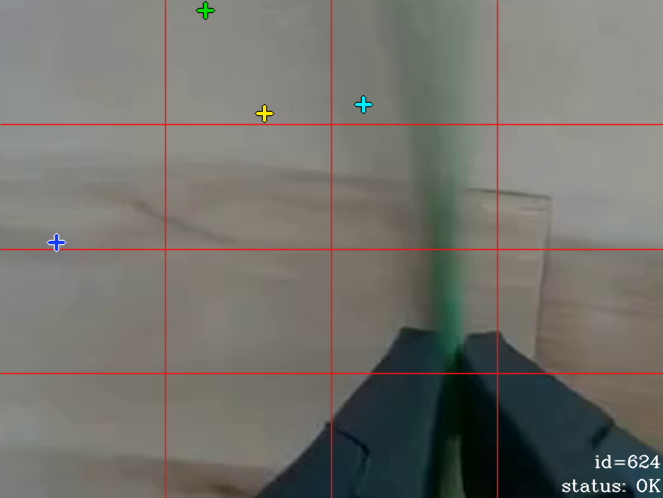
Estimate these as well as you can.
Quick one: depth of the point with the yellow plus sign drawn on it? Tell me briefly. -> Maybe 8.7 cm.
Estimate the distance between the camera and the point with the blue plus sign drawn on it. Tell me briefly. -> Somewhere near 8.8 cm.
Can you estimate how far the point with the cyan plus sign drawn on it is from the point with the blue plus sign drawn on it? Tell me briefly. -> Approximately 3.9 cm.
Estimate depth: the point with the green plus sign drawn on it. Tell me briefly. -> It's 8.7 cm away.
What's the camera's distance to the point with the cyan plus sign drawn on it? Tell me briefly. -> The depth is 8.7 cm.
